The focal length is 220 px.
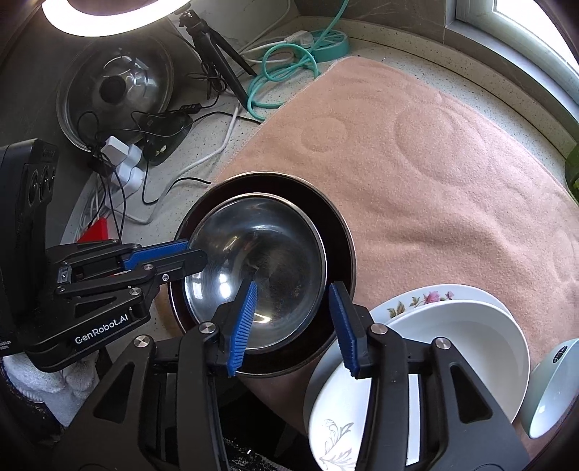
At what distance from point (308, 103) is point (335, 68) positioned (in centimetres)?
8.4

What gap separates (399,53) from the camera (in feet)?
0.97

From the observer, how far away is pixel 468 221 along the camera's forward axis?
0.529ft

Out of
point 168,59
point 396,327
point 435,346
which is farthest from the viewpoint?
point 168,59

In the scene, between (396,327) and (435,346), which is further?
(396,327)

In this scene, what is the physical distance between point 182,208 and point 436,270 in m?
0.34

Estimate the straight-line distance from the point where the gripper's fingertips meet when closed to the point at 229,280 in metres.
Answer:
0.06

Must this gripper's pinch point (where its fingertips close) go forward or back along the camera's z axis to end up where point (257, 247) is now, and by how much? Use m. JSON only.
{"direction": "forward", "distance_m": 0.034}

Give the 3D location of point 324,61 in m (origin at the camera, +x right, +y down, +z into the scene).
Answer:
(0.064, -0.320, 0.335)

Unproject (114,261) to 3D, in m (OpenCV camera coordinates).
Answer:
(-0.133, 0.024, 0.129)

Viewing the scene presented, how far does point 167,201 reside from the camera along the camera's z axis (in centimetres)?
33.3

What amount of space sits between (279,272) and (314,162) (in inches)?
5.10

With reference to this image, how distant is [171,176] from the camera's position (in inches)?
13.81

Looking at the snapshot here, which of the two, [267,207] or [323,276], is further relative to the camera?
[267,207]

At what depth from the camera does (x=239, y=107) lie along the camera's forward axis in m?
0.34

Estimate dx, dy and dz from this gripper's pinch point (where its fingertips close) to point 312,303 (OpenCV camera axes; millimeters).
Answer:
(12, 9, 2)

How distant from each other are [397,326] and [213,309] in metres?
0.13

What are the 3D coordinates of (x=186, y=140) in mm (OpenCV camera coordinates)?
(-201, -171, 372)

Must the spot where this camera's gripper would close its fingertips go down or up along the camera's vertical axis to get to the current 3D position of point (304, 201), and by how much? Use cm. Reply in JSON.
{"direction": "up", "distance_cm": 5.4}

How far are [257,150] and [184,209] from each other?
149 mm

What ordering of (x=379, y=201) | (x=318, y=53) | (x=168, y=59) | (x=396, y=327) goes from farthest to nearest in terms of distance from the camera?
(x=168, y=59) > (x=318, y=53) > (x=379, y=201) > (x=396, y=327)

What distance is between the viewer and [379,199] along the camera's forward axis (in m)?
0.20

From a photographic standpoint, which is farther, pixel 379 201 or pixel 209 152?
pixel 209 152

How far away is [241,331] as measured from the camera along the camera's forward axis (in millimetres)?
83

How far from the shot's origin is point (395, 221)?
0.19 metres

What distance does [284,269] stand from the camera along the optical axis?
15.5cm
